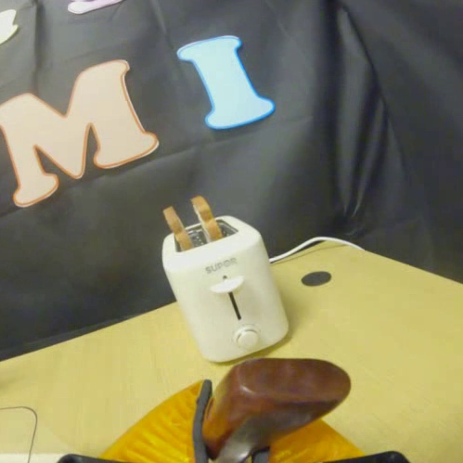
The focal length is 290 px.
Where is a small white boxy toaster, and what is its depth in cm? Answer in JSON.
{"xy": [212, 250], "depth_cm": 31.2}
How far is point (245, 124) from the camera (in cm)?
59.9
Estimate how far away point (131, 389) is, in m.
0.348
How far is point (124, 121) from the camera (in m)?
0.556
